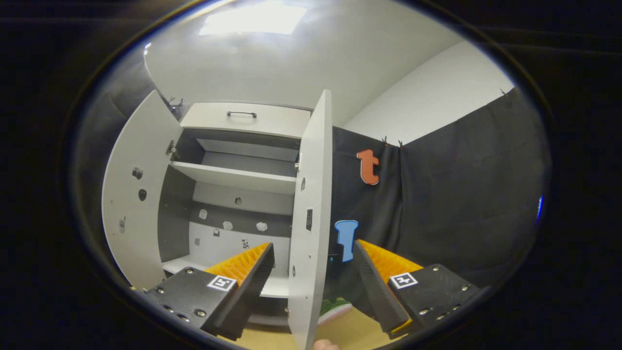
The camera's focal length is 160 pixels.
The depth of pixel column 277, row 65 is 1324 millimetres.
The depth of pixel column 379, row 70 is 1301 millimetres.
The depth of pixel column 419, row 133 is 996 millimetres.
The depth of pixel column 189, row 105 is 422 millimetres.
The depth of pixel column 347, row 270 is 719 millimetres.
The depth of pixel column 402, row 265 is 80 millimetres.
